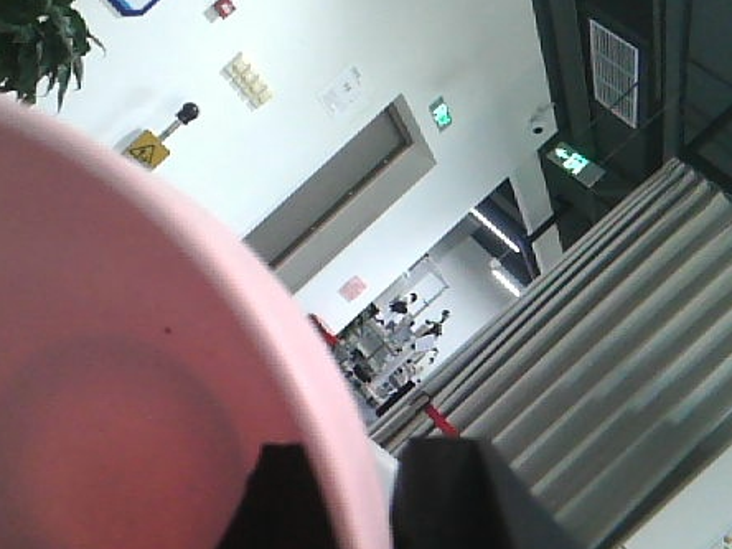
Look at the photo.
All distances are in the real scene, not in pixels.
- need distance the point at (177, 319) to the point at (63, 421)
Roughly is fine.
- 0.03 m.
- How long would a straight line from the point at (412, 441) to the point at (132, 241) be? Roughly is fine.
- 0.05 m.
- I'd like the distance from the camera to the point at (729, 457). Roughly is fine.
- 2.83 m.
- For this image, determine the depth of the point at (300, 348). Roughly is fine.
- 0.09 m.
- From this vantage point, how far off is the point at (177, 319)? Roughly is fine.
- 0.14 m.
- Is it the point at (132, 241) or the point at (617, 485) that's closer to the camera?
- The point at (132, 241).
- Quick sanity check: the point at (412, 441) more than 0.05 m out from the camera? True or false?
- True.
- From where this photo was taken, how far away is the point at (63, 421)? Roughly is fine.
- 0.15 m.
